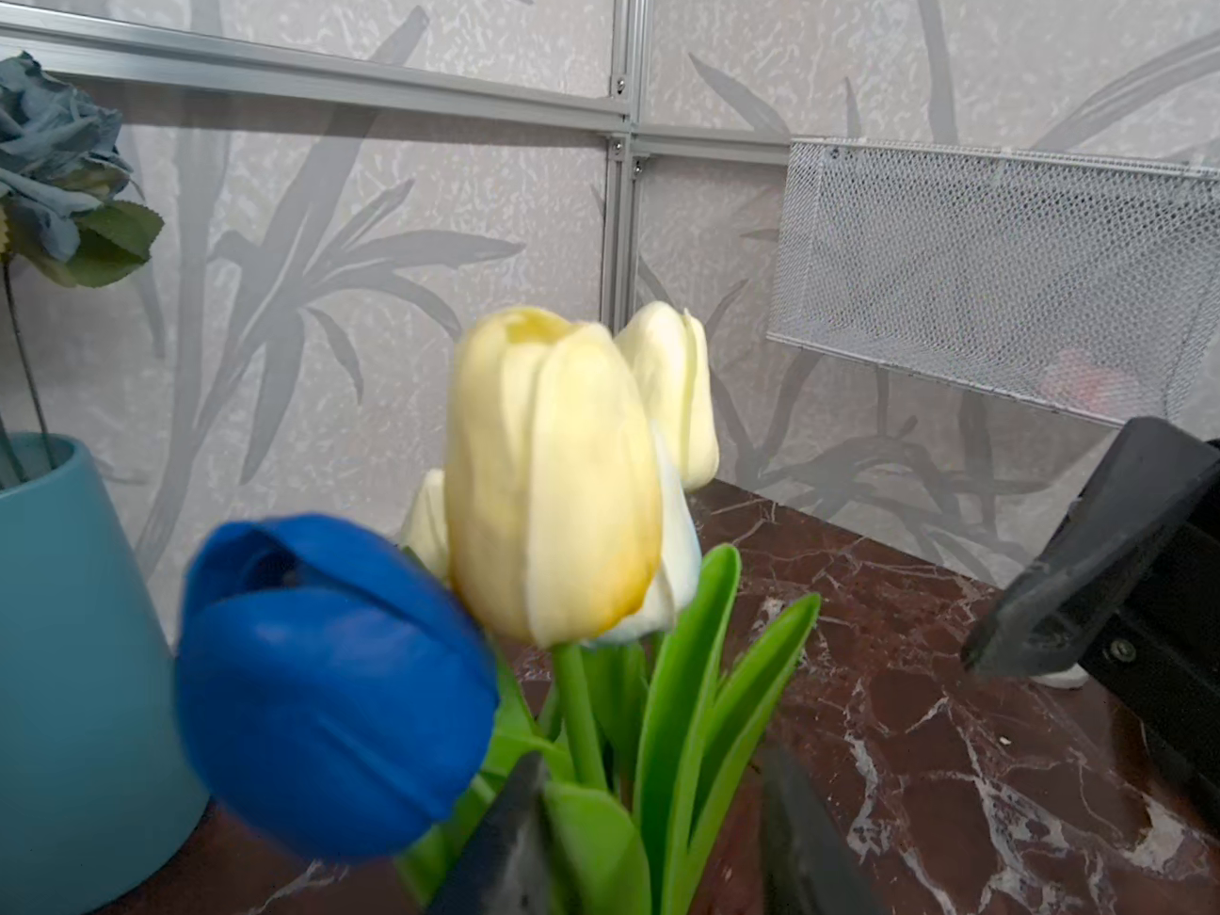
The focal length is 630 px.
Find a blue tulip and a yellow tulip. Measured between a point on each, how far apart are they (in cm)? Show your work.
Blue tulip: at (333, 667), depth ≈ 6.6 cm
Yellow tulip: at (660, 342), depth ≈ 14.9 cm
Difference in the image plane ≈ 5.5 cm
Depth difference = 14.9 − 6.6 = 8.3 cm
Total distance = √(difference in the image plane² + depth difference²) = √(5.5² + 8.3²) = 10.0 cm
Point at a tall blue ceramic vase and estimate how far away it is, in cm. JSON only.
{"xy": [20, 612], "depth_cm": 26.5}
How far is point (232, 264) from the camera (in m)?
0.483
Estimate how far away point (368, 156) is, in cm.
54.9
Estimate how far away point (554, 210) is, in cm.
75.0
